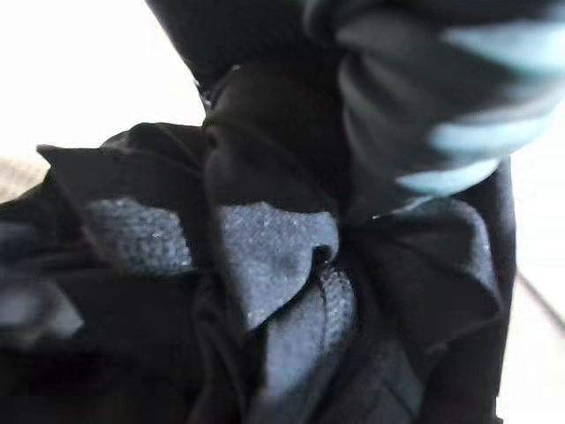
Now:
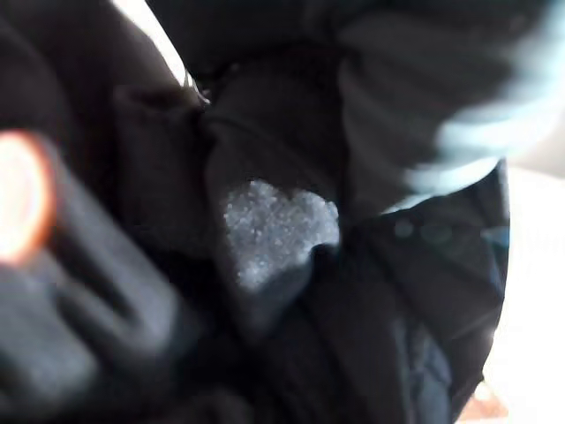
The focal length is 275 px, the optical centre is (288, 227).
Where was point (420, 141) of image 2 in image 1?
on the gripper
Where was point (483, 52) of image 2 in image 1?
on the gripper
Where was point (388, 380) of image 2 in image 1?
moved
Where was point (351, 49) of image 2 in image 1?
on the gripper
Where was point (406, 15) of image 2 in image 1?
on the gripper
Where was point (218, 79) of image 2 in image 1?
on the gripper
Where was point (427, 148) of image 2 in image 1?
on the gripper
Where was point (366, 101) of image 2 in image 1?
on the gripper
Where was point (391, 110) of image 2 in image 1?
on the gripper
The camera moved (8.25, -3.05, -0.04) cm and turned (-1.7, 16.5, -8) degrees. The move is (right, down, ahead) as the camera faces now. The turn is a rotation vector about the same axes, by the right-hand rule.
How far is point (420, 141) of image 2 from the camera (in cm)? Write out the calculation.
In image 1: it moves with the camera, so can't triangulate
Depth: about 7.0 cm
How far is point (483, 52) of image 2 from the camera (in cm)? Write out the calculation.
In image 1: it moves with the camera, so can't triangulate
Depth: about 5.1 cm
